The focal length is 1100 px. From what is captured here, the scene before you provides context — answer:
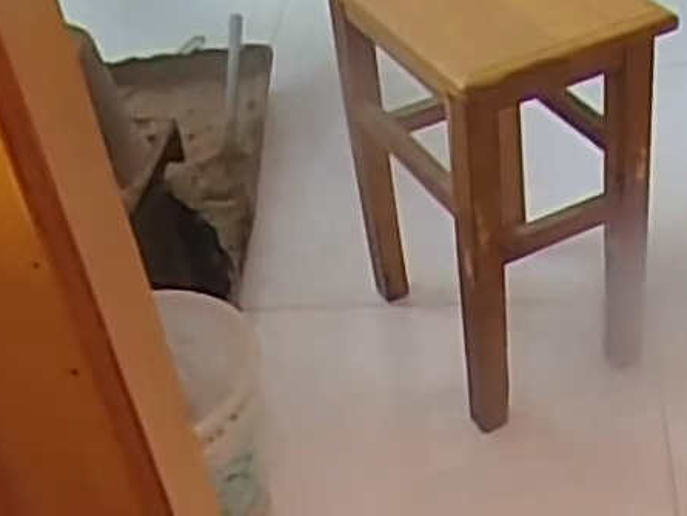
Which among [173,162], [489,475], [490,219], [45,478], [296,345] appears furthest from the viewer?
[173,162]

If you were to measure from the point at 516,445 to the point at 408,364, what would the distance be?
0.566 ft

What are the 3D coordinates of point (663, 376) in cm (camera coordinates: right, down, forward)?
(37.5, 13.9, 125.2)

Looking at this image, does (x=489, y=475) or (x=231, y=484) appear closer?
(x=231, y=484)

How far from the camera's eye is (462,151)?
0.995 m

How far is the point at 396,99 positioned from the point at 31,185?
815mm

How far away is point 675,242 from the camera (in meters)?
1.257

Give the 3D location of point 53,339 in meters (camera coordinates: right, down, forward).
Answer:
(-0.131, 0.038, 0.518)

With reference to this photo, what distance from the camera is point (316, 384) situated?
4.214 feet

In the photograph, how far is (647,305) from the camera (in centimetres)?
121.4

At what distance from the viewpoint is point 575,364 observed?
3.911 ft

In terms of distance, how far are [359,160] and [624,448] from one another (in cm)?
45.2

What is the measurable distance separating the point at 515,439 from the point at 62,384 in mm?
744

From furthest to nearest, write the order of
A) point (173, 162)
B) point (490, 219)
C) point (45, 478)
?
1. point (173, 162)
2. point (490, 219)
3. point (45, 478)

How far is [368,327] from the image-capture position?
52.68 inches

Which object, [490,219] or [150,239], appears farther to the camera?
[150,239]

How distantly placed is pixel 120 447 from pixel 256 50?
125.8 centimetres

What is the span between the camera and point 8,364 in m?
0.531

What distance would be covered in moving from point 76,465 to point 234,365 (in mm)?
442

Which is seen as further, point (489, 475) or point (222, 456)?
point (489, 475)

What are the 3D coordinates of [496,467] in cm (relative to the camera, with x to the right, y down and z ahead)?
(17.0, 23.4, 120.2)

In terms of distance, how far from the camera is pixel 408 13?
100.9cm

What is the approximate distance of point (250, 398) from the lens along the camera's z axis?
1.004m
